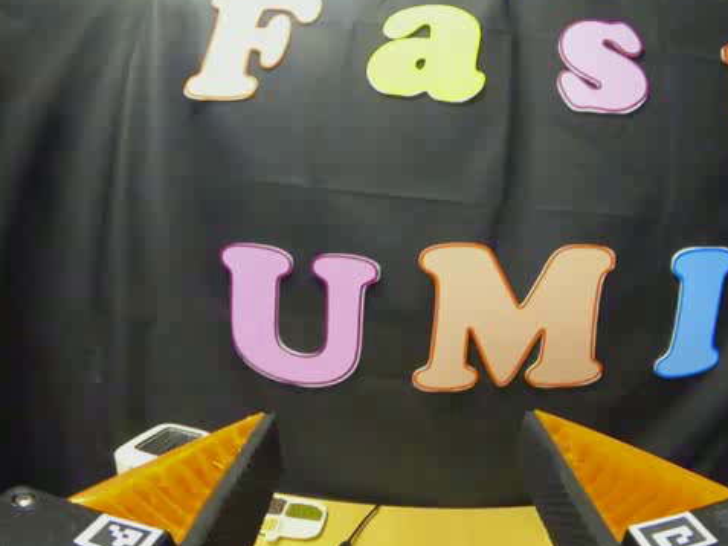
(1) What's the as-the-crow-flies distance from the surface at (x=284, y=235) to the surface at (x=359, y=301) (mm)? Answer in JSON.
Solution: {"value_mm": 188}
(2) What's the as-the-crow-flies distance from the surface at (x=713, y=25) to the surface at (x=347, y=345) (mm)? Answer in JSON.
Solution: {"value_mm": 1030}
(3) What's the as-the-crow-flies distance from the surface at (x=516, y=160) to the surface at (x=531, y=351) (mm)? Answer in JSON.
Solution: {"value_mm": 378}
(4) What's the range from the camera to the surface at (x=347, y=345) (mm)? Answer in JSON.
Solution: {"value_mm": 854}
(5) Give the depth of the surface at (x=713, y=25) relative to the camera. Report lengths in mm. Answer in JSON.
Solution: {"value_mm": 677}
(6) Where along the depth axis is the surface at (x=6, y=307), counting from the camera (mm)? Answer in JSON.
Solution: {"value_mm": 703}
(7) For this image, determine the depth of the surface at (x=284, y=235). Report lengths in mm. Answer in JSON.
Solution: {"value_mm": 864}
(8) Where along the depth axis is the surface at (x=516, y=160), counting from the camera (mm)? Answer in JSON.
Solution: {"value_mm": 785}
